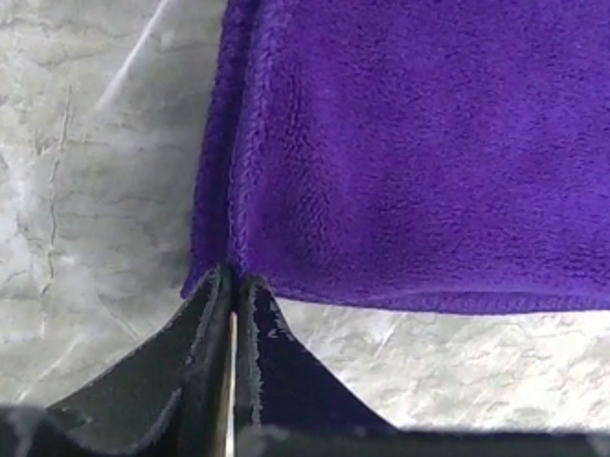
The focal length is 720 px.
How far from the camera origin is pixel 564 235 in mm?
192

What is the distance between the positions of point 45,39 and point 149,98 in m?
0.02

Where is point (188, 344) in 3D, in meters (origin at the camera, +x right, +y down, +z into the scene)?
(-0.017, 0.016, 0.102)

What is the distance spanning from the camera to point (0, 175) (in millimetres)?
136

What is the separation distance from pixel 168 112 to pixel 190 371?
67 millimetres

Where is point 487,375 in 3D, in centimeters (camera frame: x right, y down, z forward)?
(5.7, 4.6, 22.9)

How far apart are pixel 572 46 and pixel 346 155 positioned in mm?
57

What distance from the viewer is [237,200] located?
15.2 centimetres

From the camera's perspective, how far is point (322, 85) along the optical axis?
14.8 cm

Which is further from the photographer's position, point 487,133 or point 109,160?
point 487,133

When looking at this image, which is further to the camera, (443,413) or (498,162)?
(443,413)

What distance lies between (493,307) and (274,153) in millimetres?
89

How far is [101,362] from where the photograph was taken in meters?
0.17

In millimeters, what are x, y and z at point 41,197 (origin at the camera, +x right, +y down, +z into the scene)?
(-53, -6, 142)

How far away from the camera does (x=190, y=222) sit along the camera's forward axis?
6.24 inches

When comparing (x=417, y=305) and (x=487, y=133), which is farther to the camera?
(x=417, y=305)

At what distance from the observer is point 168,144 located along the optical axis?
14.6 centimetres

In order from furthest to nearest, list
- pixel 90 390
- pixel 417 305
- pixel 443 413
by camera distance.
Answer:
pixel 443 413
pixel 417 305
pixel 90 390

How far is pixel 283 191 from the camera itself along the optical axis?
0.513ft

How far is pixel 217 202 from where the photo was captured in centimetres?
15.4

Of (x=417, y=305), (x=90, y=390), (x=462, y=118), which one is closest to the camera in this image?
(x=90, y=390)

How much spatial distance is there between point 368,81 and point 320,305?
0.204ft
